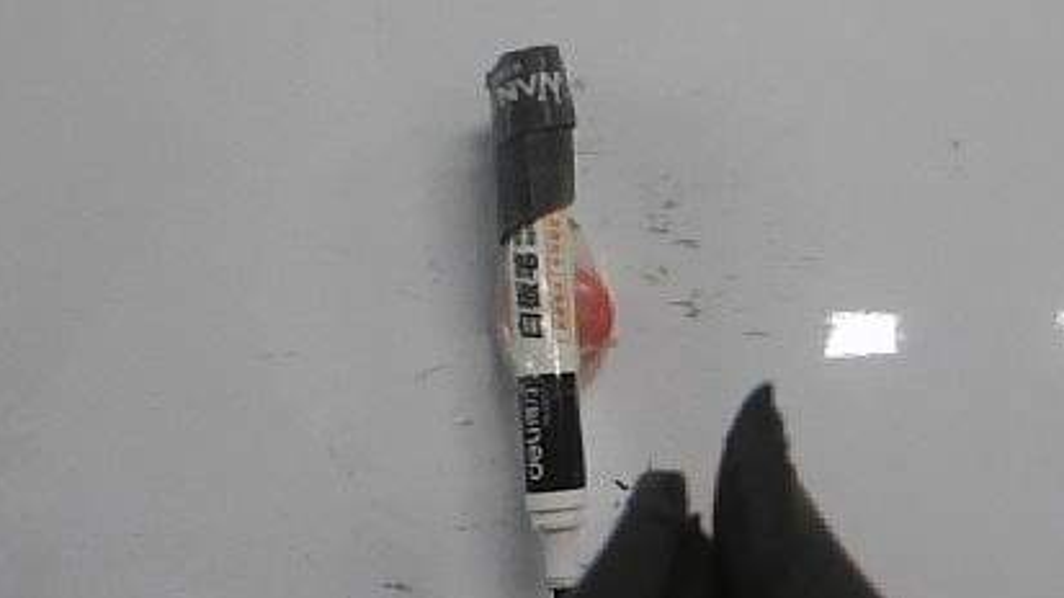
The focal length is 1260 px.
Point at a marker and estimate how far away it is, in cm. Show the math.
Pixel: (529, 88)
Edges: (506, 328), (578, 324)
Span in the image = √((578 − 506)² + (328 − 324)²) = 72 px
Real span ≈ 1.8 cm
Depth = focal length × real span / span in the image = 1260 × 1.8 / 72 = 31.5 cm
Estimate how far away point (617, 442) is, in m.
0.327
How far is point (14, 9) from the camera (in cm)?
33.7
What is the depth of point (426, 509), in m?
0.326
